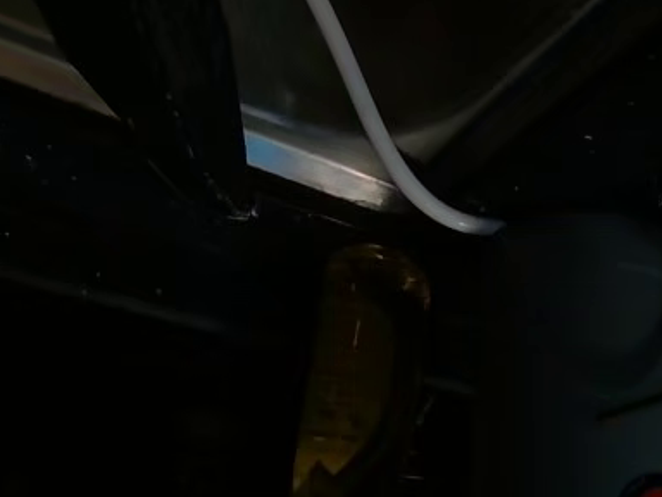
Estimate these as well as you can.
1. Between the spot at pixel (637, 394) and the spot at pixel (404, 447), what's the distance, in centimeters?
About 16.7 cm.
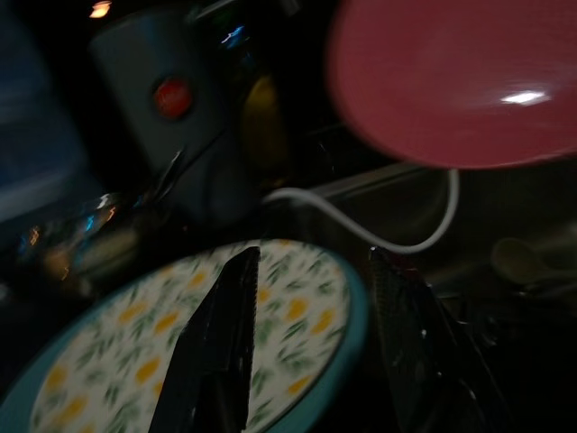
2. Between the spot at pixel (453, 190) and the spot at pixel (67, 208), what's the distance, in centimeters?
About 55.5 cm.
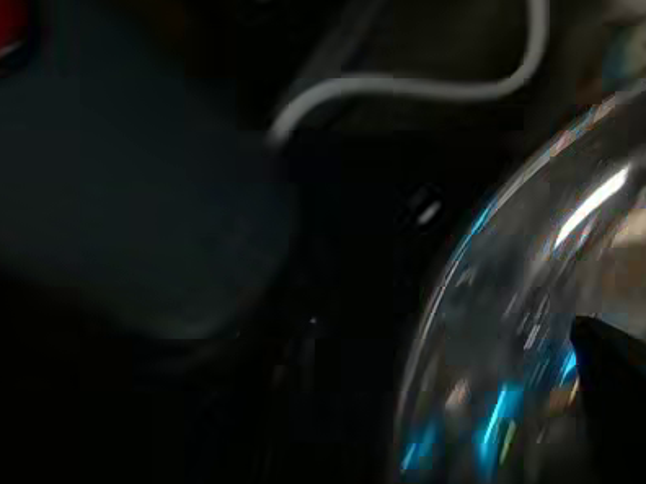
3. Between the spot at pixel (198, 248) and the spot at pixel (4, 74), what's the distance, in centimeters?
About 10.5 cm.
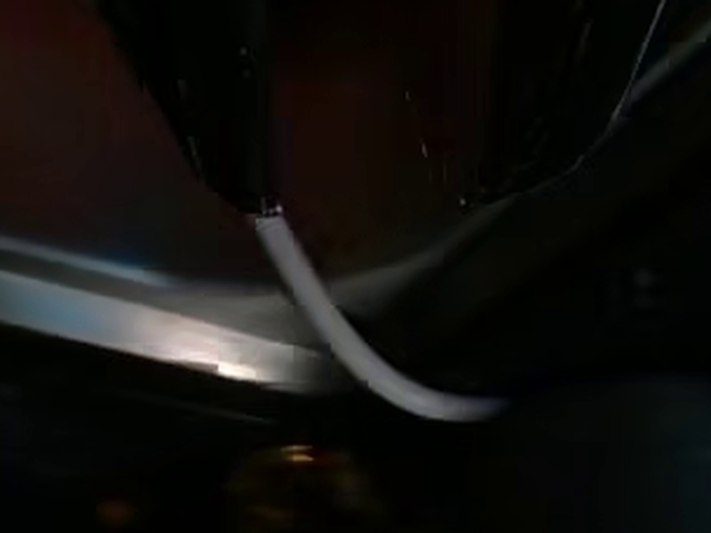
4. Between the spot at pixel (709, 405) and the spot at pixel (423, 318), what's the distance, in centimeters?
About 10.4 cm.
